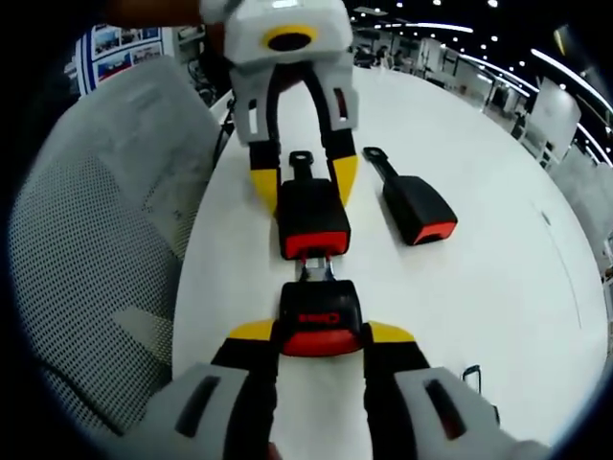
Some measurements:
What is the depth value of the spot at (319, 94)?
127 millimetres.
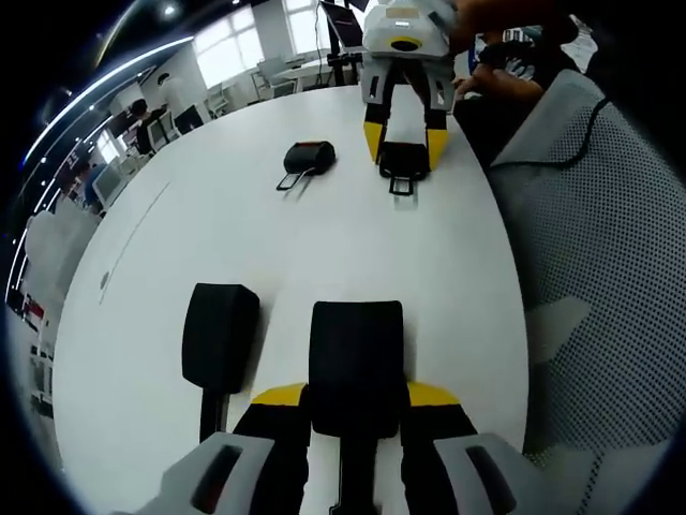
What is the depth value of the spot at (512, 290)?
139 millimetres.
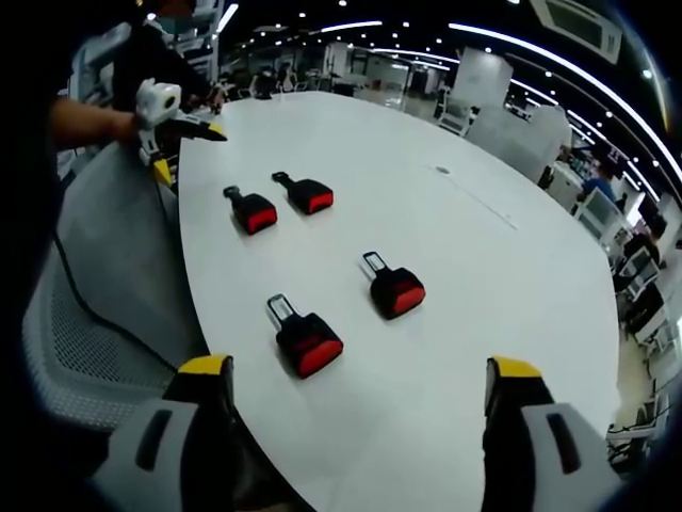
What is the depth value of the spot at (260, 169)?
429 millimetres.
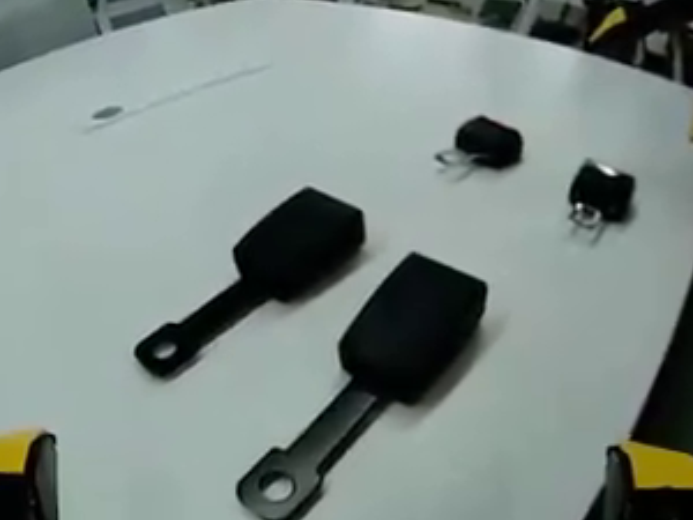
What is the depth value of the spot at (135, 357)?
239 millimetres.
